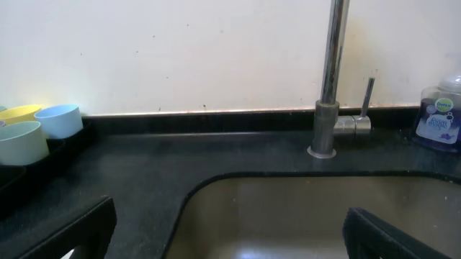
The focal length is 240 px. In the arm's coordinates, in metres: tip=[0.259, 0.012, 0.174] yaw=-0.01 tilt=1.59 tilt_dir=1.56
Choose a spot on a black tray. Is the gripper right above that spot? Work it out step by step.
Black tray: pixel (24, 179)
Going straight down, the gripper lands: below the picture
Offset right in the picture ≈ -0.325 m
Offset up in the picture ≈ 0.203 m
Picture right, in the arm's axes = (cos(yaw), sin(yaw)) = (cos(-0.01), sin(-0.01)) = (1.000, -0.010)
Picture up, in the arm's axes = (-sin(yaw), cos(yaw)) = (0.010, 1.000)
Move = offset right × picture right + offset up × picture up = -0.325 × (1.000, -0.010) + 0.203 × (0.010, 1.000) = (-0.323, 0.206) m
Goal = tip + move = (0.259, 0.012) + (-0.323, 0.206) = (-0.064, 0.218) m
Length of the move = √((-0.323)² + 0.206²) = 0.383 m
Lined up (within 0.02 m)? 0.383 ≥ 0.02, so no
